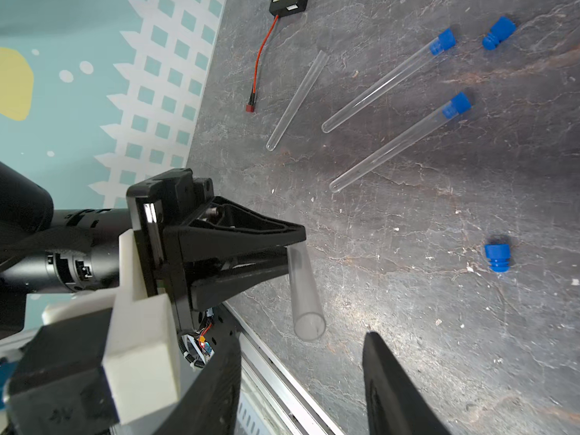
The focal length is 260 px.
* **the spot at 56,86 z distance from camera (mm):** 484
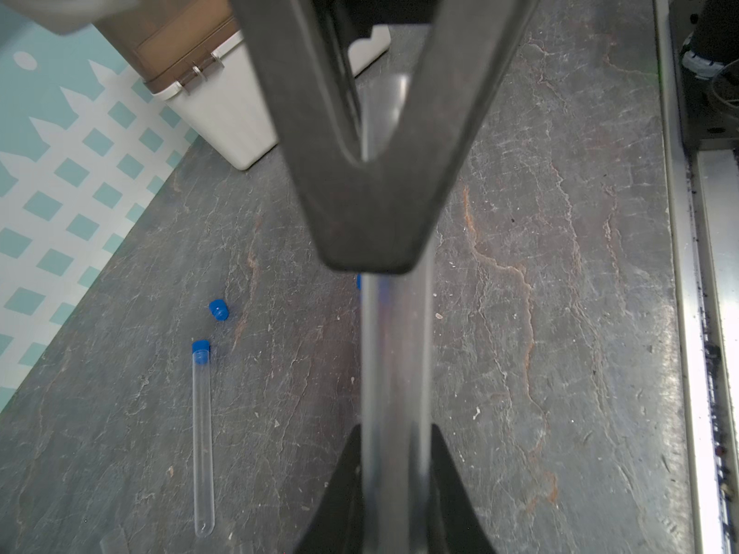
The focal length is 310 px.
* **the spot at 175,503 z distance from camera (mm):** 283
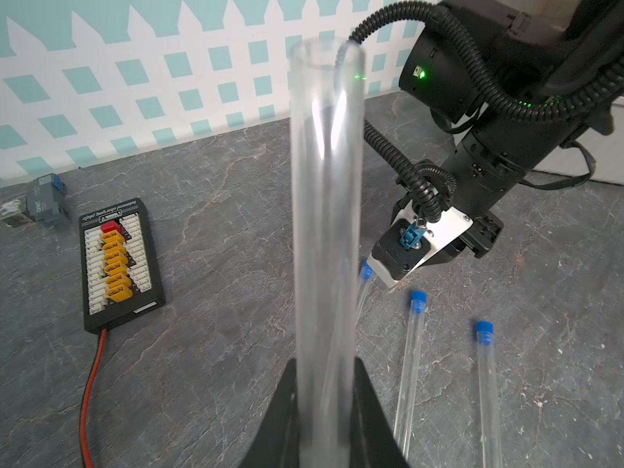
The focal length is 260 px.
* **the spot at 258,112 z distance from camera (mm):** 490
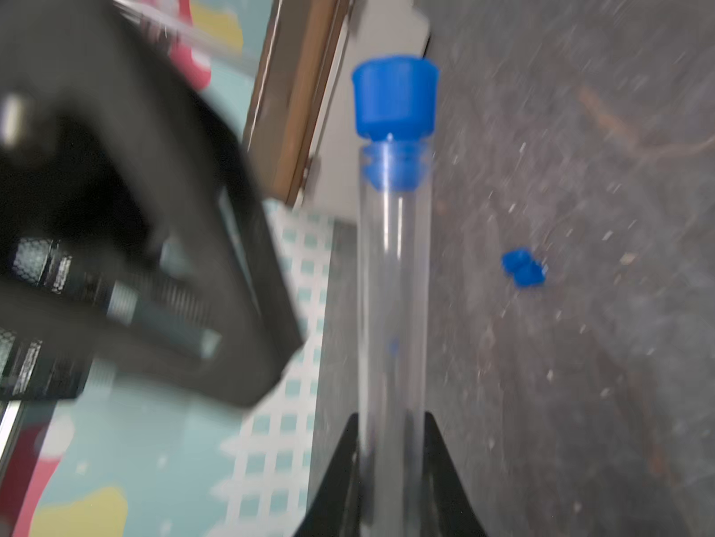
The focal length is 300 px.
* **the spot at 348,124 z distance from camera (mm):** 438
